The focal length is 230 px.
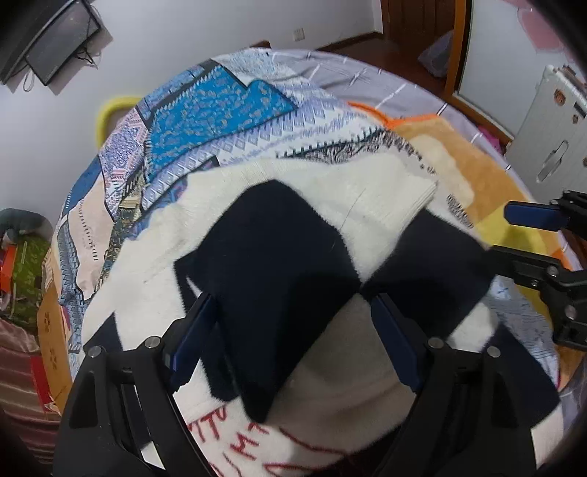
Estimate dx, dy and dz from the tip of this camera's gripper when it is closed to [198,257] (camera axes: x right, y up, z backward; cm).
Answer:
(-7.1, 1.9, -2.8)

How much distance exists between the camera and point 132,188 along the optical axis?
12.90 inches

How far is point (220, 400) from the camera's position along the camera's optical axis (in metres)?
0.126

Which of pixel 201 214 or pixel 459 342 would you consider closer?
pixel 459 342

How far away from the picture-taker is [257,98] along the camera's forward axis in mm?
333

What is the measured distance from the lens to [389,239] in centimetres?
14.2

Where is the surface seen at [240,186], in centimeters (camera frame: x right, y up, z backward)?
(-4.7, 4.4, -19.2)

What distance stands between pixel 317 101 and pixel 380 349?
325 millimetres

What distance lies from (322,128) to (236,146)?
0.116m

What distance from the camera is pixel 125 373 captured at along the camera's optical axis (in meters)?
0.051

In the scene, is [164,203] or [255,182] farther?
[164,203]

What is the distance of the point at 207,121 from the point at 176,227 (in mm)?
237

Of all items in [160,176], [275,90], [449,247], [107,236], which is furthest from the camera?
[107,236]

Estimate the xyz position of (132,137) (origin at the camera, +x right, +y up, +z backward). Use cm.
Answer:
(-37.4, 23.0, -38.8)

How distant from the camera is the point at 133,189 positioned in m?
0.328

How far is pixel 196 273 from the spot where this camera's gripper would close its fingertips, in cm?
7.6

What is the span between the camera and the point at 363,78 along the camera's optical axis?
0.336 meters

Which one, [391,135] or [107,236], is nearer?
[391,135]

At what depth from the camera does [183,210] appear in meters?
0.197

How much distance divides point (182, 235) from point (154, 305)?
68mm

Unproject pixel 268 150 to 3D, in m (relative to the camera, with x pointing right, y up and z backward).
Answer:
(-0.030, 0.099, -0.247)

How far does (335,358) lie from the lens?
115 millimetres

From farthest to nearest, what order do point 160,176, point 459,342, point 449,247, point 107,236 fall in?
point 107,236 > point 160,176 > point 449,247 > point 459,342

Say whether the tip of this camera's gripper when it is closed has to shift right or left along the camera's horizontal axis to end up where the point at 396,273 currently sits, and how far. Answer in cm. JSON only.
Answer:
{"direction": "right", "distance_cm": 6.5}

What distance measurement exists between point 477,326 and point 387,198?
0.120 m

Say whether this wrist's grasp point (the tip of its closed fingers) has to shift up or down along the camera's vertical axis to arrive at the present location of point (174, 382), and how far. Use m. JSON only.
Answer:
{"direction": "down", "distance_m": 0.017}

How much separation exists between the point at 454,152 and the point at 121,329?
17.53 inches
